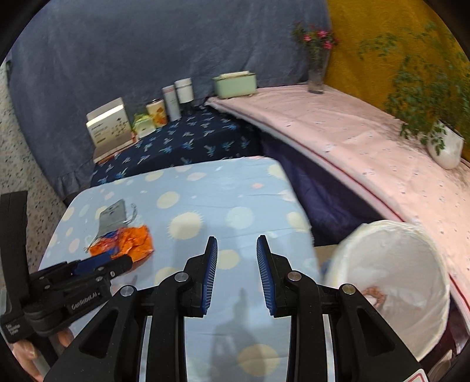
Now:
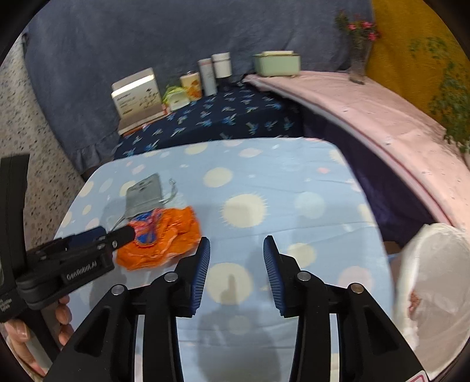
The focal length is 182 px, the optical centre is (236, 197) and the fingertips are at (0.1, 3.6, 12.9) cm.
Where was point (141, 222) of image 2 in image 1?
[109, 239]
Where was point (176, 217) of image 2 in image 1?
[134, 234]
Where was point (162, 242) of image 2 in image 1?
[122, 253]
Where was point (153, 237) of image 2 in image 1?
[118, 250]
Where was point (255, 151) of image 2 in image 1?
[200, 174]
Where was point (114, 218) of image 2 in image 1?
[90, 238]
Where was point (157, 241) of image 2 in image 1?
[119, 252]
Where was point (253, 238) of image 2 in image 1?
[190, 247]
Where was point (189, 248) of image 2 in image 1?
[143, 256]
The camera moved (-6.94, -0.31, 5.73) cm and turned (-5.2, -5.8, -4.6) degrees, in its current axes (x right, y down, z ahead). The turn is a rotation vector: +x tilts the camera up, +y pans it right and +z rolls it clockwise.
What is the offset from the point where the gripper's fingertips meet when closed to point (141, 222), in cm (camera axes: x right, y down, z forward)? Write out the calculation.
In image 1: (109, 239)
Lens distortion: too large to triangulate
Depth by eye: about 23.6 cm
Right of the camera: about -13.8 cm
Down from the camera: about 3.6 cm
Offset = (right, down, depth) - fingertips = (-13.8, 3.6, 23.6) - (0.1, 3.6, 12.9) = (-13.9, 0.0, 10.7) cm
Between the fingers? no
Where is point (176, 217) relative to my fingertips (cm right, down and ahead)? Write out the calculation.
In image 1: (134, 234)
Lens distortion: too large to triangulate
Depth by eye: about 23.6 cm
Right of the camera: about -8.1 cm
Down from the camera: about 2.8 cm
Offset = (right, down, depth) - fingertips = (-8.1, 2.8, 23.6) - (0.1, 3.6, 12.9) = (-8.2, -0.8, 10.7) cm
Between the fingers? no
